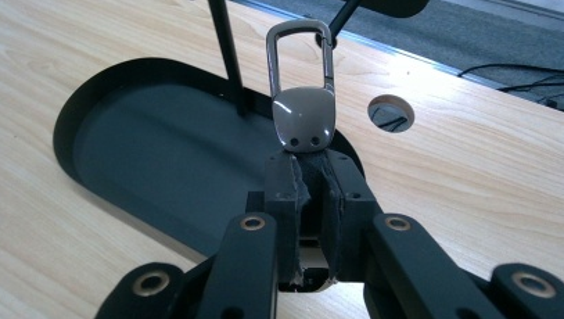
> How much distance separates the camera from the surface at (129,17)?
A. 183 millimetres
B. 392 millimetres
B.
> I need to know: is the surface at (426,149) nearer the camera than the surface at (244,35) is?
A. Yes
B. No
A.
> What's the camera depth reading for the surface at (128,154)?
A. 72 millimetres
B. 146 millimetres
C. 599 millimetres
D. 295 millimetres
D.
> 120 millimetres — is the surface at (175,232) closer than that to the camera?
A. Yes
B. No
B.
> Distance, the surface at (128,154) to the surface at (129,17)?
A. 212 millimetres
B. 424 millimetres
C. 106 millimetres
A.
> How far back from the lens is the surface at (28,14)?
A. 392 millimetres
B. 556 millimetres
A.
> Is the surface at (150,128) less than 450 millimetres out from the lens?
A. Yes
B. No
A.
